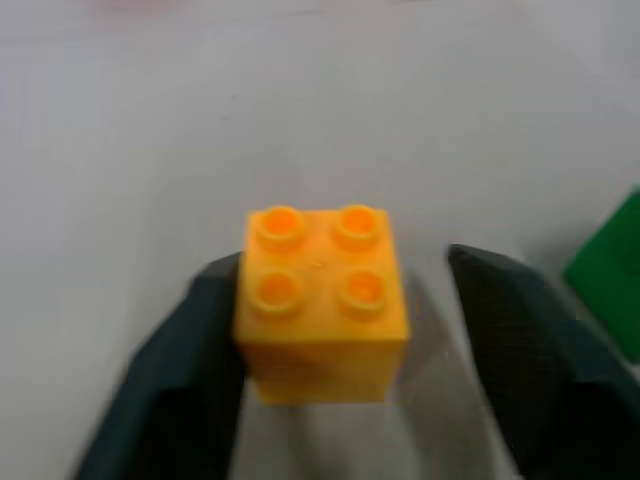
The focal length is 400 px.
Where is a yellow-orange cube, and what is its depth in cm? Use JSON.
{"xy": [321, 327], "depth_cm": 7.5}
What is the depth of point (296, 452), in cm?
9.3
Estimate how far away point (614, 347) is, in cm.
10.8
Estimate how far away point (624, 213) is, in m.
0.093
